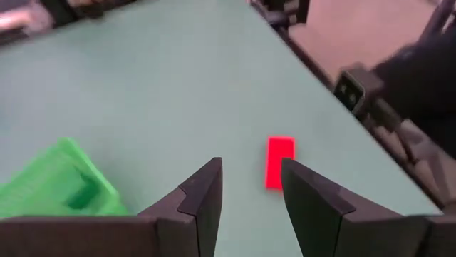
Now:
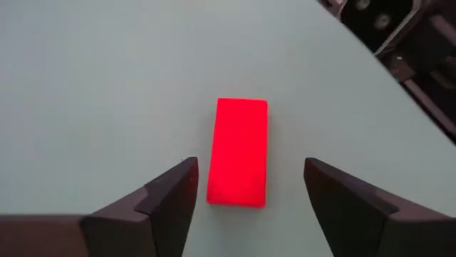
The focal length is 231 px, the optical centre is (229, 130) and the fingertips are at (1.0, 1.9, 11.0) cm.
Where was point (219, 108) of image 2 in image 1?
[269, 143]
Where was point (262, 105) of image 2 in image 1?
[291, 141]
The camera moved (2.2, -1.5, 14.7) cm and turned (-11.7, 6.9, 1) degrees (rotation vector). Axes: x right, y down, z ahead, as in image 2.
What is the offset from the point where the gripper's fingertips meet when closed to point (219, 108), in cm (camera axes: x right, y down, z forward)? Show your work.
Match in image 1: (269, 143)
Lens distortion: small
Without the rotation = (269, 143) rotated by (11.7, -6.9, -1) degrees = (241, 95)
Shift in x = 241 - 219 = 22 px
Pixels from centre = 241 - 229 = 12 px
Depth = (focal length · move right - pixels from centre · move ahead) / shift = (231 · 2.2 - 12 · 14.7) / 22 = (508.2 - 176.4) / 22 = 331.8 / 22 = 15.1 cm
Right of the camera = (x - centre x) · depth / focal length = (219 - 229) · 15.1 / 231 = -0.7 cm
Down from the camera = (y - centre y) · depth / focal length = (108 - 130) · 15.1 / 231 = -1.4 cm
From the fingertips = (right, down, depth) - fingertips = (-0.7, -1.4, 15.1) - (1.0, 1.9, 11.0) = (-1.7, -3.3, 4.1) cm
Between the fingers? no
